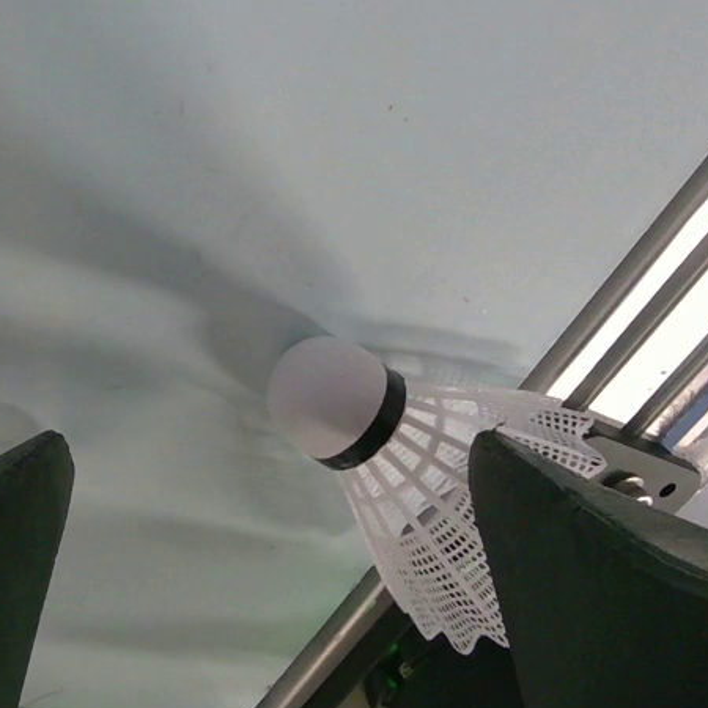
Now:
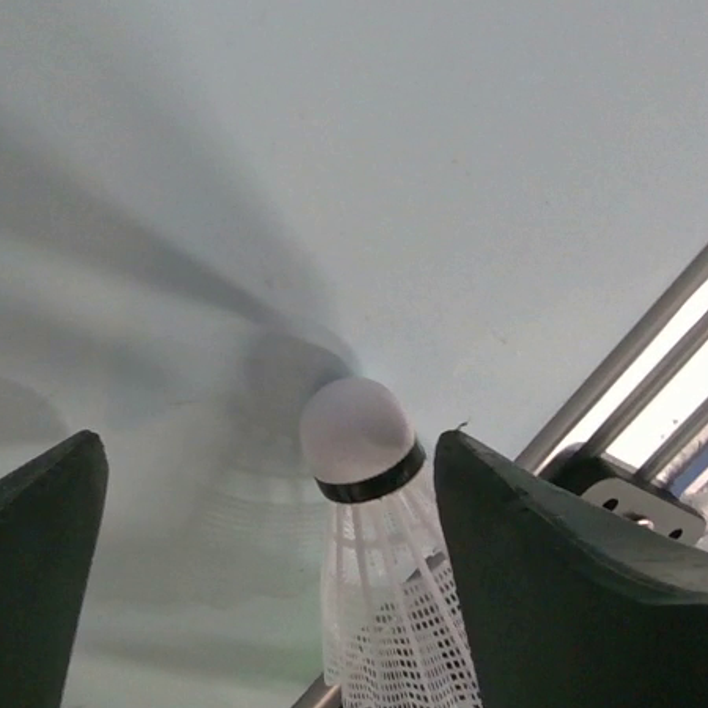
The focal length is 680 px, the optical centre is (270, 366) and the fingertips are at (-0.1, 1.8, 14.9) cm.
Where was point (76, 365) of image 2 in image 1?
[17, 357]
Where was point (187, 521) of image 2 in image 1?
[154, 505]
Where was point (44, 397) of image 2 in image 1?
out of view
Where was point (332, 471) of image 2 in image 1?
[307, 441]
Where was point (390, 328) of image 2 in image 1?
[344, 293]
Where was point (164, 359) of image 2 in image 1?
[113, 344]
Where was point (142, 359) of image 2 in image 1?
[89, 346]
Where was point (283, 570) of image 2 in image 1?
[264, 543]
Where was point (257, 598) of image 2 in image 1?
[233, 576]
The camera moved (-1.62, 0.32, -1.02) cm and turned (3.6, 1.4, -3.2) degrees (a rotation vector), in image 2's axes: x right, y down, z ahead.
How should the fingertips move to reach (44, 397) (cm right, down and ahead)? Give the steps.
Same point in image 1: out of view, so can't triangulate
Depth by eye ≈ 14.8 cm
Right of the camera = (x - centre x) × depth / focal length = (44 - 270) × 14.8 / 680 = -4.9 cm
Down from the camera = (y - centre y) × depth / focal length = (397 - 366) × 14.8 / 680 = 0.7 cm
From the fingertips = (right, down, depth) - fingertips = (-4.9, 0.7, 14.8) - (-0.1, 1.8, 14.9) = (-4.8, -1.1, -0.1) cm
Between the fingers? maybe
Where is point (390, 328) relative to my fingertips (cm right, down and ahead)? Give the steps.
Same point in image 1: (344, 293)
Lens distortion: small
Without the rotation = (344, 293) rotated by (-3.6, -1.4, 3.2) degrees = (330, 340)
Parallax in x = 330 - 390 = -60 px
Pixels from centre = 330 - 270 = 60 px
Depth = (focal length × move right - pixels from centre × move ahead) / parallax = (680 × (-1.62) - 60 × (-1.02)) / (-60) = (-1101.6 - (-61.2)) / (-60) = -1040.4 / (-60) = 17.3 cm
Right of the camera = (x - centre x) × depth / focal length = (390 - 270) × 17.3 / 680 = 3.1 cm
Down from the camera = (y - centre y) × depth / focal length = (328 - 366) × 17.3 / 680 = -1.0 cm
From the fingertips = (right, down, depth) - fingertips = (3.1, -1.0, 17.3) - (-0.1, 1.8, 14.9) = (3.2, -2.8, 2.4) cm
Between the fingers? no
